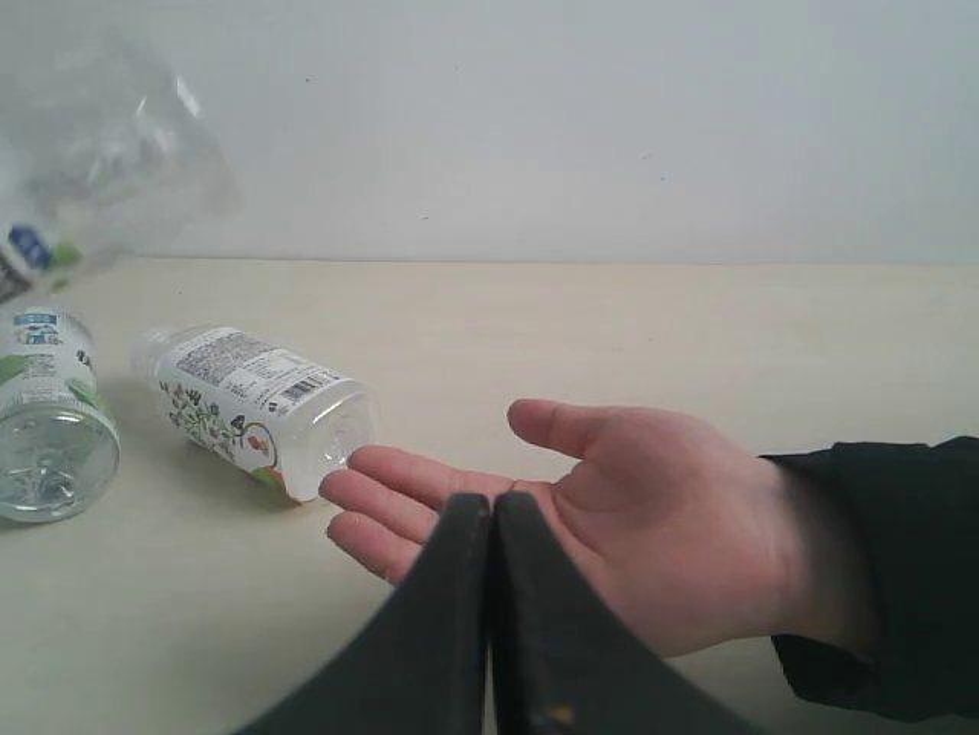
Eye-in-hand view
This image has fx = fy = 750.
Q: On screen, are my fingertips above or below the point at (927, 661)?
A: above
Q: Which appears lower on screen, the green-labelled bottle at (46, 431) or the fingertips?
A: the fingertips
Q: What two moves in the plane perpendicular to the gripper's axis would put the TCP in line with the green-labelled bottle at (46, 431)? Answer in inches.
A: left: 8.7 inches; down: 4.1 inches
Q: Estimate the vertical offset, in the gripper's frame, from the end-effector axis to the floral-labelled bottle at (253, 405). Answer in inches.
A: down: 3.6 inches
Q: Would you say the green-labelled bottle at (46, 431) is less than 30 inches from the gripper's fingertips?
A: yes
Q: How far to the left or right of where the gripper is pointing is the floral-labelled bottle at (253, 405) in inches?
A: left: 4.6 inches
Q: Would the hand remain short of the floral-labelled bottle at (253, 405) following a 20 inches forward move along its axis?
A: no
